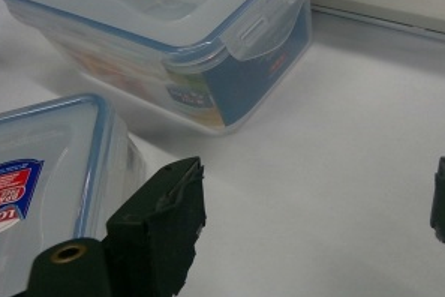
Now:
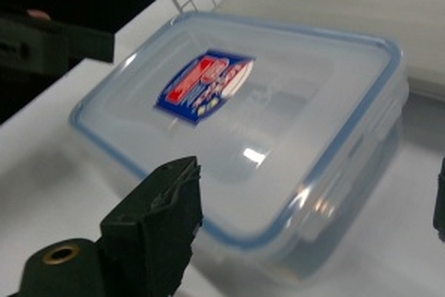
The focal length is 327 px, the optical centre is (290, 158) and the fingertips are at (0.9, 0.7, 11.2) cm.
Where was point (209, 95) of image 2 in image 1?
out of view
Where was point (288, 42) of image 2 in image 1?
out of view
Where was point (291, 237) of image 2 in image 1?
[222, 49]
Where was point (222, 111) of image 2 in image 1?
out of view
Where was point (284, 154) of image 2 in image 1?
out of view
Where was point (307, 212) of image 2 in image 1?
[234, 37]
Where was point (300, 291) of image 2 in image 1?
[223, 137]
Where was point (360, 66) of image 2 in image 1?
out of view
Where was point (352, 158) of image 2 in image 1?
[269, 3]
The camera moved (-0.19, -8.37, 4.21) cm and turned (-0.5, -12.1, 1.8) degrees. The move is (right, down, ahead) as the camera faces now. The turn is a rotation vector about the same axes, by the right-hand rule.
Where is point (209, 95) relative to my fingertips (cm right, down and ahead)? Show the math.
In image 1: out of view, so can't triangulate
Estimated depth ≈ 17.4 cm
Right of the camera = (x - centre x) · depth / focal length = (209 - 290) · 17.4 / 327 = -4.3 cm
Down from the camera = (y - centre y) · depth / focal length = (95 - 158) · 17.4 / 327 = -3.4 cm
Offset = (right, down, depth) - fingertips = (-4.3, -3.4, 17.4) - (0.9, 0.7, 11.2) = (-5.2, -4.1, 6.2) cm
Between the fingers? no
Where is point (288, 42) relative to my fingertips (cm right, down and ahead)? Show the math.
In image 1: out of view, so can't triangulate
Estimated depth ≈ 17.5 cm
Right of the camera = (x - centre x) · depth / focal length = (288 - 290) · 17.5 / 327 = -0.1 cm
Down from the camera = (y - centre y) · depth / focal length = (42 - 158) · 17.5 / 327 = -6.2 cm
Offset = (right, down, depth) - fingertips = (-0.1, -6.2, 17.5) - (0.9, 0.7, 11.2) = (-1.0, -6.9, 6.3) cm
Between the fingers? no
